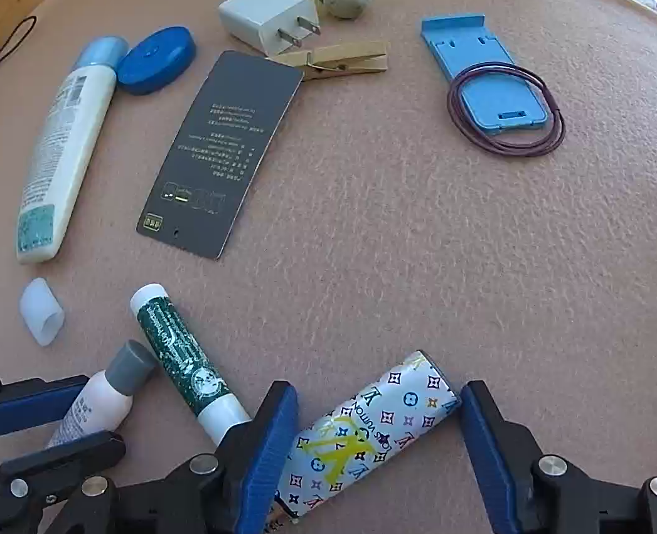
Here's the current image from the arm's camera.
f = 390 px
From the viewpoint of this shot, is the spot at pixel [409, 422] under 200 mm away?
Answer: Yes.
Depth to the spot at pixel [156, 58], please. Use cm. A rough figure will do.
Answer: ~18 cm.
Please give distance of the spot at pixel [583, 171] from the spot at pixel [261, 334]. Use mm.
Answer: ~145 mm.
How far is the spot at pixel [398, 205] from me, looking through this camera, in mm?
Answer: ~141 mm.
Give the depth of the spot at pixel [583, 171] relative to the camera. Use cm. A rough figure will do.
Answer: ~13 cm.
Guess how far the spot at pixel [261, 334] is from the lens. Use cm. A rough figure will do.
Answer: ~13 cm.
